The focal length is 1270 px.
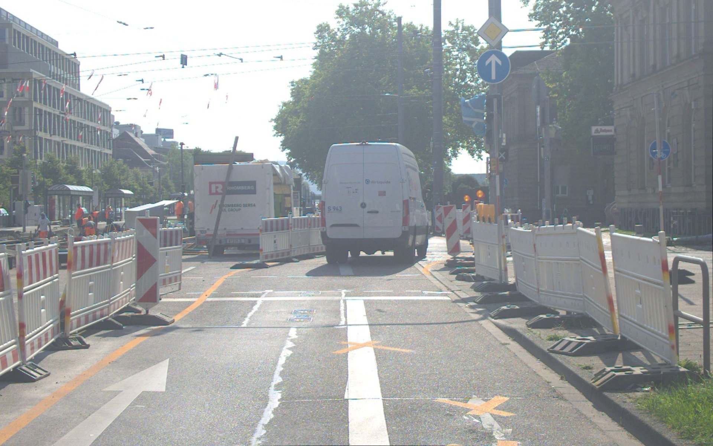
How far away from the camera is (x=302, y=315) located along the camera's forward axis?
1599 centimetres

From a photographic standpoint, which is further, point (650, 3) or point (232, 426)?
point (650, 3)

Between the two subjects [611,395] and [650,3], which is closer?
[611,395]

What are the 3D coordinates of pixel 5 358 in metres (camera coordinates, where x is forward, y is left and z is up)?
(9.65, 2.65, -1.05)

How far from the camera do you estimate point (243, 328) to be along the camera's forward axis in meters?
14.5

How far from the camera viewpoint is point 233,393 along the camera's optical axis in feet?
31.6

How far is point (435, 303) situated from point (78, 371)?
26.0 feet

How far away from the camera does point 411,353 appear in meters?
12.1

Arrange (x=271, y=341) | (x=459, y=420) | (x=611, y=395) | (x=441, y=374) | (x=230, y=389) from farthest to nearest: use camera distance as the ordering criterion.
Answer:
(x=271, y=341) → (x=441, y=374) → (x=230, y=389) → (x=611, y=395) → (x=459, y=420)

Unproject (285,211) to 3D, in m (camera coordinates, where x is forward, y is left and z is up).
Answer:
(33.24, 1.79, 0.18)

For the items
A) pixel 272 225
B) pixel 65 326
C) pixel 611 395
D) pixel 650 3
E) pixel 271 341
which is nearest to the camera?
pixel 611 395

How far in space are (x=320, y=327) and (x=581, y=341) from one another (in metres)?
4.15

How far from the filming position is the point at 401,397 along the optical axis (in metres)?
9.54

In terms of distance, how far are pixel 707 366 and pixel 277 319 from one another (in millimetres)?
6632

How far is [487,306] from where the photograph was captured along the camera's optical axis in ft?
55.7

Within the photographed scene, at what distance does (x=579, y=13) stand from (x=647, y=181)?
3157cm

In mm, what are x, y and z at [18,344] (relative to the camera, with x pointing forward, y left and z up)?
(10186, 2691, -1002)

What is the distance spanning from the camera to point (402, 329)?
14.2 meters

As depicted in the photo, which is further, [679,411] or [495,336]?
[495,336]

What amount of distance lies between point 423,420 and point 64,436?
2.37 meters

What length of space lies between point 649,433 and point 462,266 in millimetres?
17963

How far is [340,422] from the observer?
338 inches

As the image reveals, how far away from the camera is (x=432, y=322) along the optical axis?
49.2 ft
